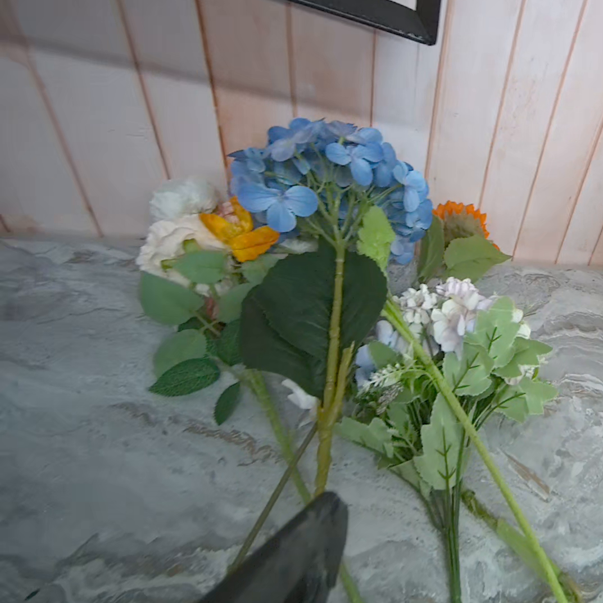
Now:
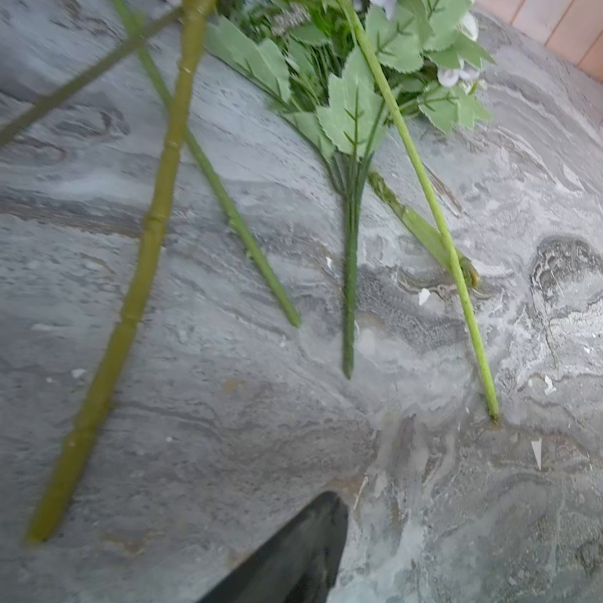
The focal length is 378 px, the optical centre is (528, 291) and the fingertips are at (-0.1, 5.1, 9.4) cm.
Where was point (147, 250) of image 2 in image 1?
out of view
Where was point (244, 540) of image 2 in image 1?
out of view
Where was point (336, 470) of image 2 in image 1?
out of view
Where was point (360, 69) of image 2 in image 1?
[443, 410]
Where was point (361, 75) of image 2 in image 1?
[445, 413]
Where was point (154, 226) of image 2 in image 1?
out of view
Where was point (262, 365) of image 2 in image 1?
out of view
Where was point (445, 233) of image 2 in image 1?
[535, 541]
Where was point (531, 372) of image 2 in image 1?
out of view
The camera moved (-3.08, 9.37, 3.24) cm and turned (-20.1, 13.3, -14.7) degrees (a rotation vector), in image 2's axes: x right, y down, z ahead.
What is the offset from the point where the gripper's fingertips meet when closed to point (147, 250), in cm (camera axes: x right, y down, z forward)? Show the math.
In image 1: out of view, so can't triangulate
Depth by eye: about 16.6 cm
Right of the camera = (x - centre x) * depth / focal length = (147 - 528) * 16.6 / 378 = -16.7 cm
Down from the camera = (y - centre y) * depth / focal length = (250 - 291) * 16.6 / 378 = -1.8 cm
From the fingertips = (right, down, depth) - fingertips = (-16.7, -1.8, 16.6) - (-0.1, 5.1, 9.4) = (-16.6, -6.9, 7.2) cm
Between the fingers? no
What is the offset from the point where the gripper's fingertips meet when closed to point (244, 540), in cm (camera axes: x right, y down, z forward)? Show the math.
In image 1: out of view, so can't triangulate
Depth by eye: about 16.5 cm
Right of the camera: about -12.4 cm
Down from the camera: about 10.1 cm
From the fingertips = (right, down, depth) - fingertips = (-12.4, 10.1, 16.5) - (-0.1, 5.1, 9.4) = (-12.3, 5.0, 7.1) cm
Between the fingers? no
